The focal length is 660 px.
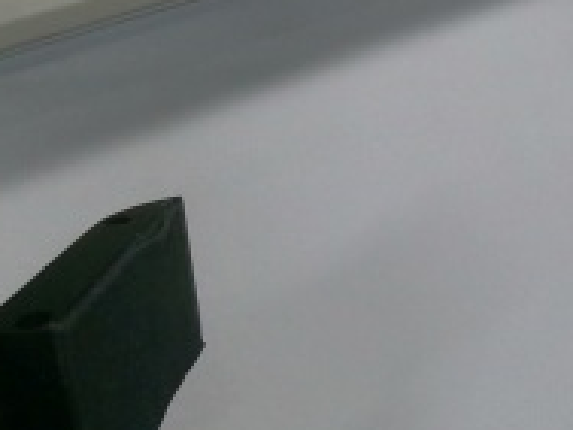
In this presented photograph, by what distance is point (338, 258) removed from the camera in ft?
0.648

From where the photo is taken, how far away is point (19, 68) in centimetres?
22.6

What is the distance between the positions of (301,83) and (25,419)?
172 millimetres

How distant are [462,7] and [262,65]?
87 millimetres

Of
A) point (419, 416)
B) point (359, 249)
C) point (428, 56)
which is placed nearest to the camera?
point (419, 416)

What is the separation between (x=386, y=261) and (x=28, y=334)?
0.448ft

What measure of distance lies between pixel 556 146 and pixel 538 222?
0.035 m

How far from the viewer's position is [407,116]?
0.229 m

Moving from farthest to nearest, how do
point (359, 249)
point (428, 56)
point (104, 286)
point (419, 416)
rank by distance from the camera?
point (428, 56) > point (359, 249) > point (419, 416) > point (104, 286)

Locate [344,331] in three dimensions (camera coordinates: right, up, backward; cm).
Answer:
(1.7, -3.3, -18.6)

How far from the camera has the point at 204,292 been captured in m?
0.190

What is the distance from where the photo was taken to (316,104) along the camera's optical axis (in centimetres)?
22.8

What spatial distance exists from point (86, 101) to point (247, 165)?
0.054 meters

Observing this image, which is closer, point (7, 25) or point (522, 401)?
point (522, 401)

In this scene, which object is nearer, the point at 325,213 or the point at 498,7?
the point at 325,213

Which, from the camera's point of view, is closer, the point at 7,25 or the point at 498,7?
the point at 7,25

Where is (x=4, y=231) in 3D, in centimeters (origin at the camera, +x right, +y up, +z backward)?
(-7.6, -0.5, -19.6)

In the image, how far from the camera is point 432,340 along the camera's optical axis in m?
0.186

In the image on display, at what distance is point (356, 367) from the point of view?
0.180 metres

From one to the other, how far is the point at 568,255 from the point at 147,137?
0.139 meters

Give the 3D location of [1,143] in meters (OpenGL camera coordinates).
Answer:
(-0.082, 0.020, -0.210)

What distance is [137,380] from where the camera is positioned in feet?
0.294

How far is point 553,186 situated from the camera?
8.59 inches
